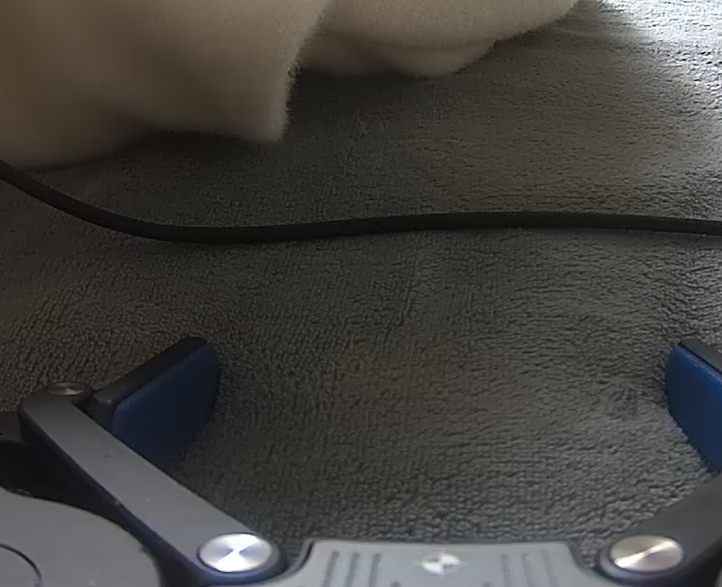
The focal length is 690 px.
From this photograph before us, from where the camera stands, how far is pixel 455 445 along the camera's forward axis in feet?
0.426

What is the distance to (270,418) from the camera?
13.6 centimetres

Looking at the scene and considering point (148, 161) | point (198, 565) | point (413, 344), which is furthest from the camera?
point (148, 161)

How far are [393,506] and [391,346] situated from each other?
0.125 ft

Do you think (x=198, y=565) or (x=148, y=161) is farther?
(x=148, y=161)

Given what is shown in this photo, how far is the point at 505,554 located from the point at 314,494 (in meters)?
0.063

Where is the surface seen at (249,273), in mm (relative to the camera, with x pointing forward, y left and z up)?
(165, 27, 4)

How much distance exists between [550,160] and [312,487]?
4.54 inches

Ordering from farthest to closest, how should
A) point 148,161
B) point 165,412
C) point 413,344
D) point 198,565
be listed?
point 148,161 > point 413,344 > point 165,412 > point 198,565

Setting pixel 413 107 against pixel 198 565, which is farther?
pixel 413 107

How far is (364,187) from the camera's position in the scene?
18.3 cm

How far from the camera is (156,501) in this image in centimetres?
7.6

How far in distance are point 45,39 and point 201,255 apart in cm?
7.5

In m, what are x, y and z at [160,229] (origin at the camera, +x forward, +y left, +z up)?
(0.173, 0.051, 0.016)

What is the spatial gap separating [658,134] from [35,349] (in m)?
0.182

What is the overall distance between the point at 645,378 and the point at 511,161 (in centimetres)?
7.8

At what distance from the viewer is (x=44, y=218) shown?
180 mm

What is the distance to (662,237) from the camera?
0.164 m

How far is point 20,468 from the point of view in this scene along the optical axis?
0.090 metres

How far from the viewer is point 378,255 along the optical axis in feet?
0.547

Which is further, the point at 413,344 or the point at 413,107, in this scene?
the point at 413,107

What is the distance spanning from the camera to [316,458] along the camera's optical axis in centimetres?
12.9

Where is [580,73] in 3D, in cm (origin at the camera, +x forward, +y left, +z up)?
(22.2, -7.5, 7.5)
